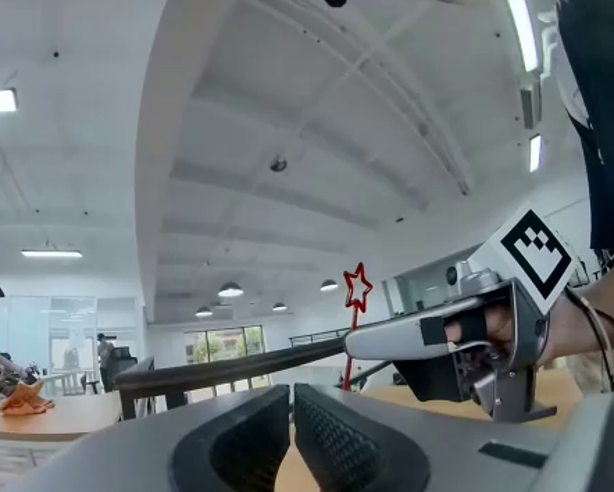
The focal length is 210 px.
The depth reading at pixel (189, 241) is 4.8 m.
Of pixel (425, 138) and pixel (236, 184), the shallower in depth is pixel (425, 138).
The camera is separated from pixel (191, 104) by 2.2 m.
